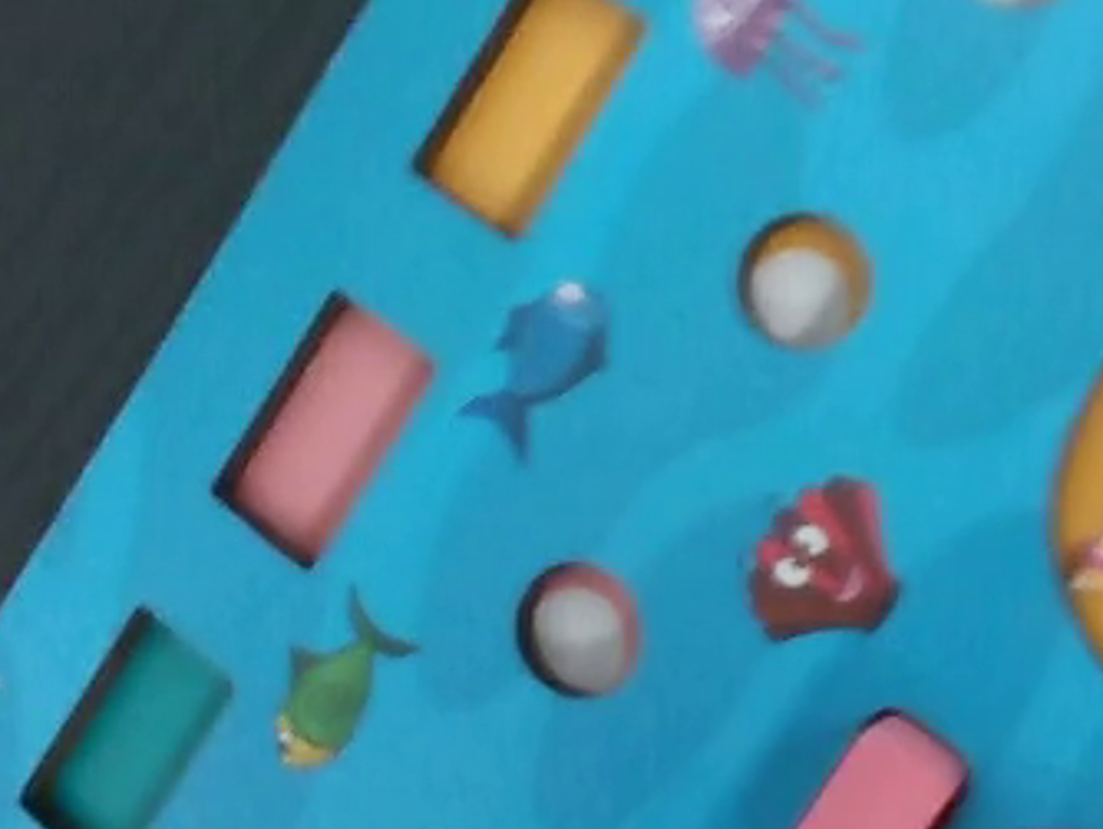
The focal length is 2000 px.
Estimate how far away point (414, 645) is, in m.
0.18
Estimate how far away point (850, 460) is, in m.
0.17
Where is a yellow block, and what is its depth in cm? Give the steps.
Position in the image: (533, 94)
Edge pixels: (477, 67), (585, 131)
Size in the image = √((585 − 477)² + (131 − 67)²) = 126 px
Actual size ≈ 1.2 cm
Distance from the camera = focal length × actual size ÷ size in the image = 2000 × 1.2 ÷ 126 = 19.0 cm
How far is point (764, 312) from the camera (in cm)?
17.5
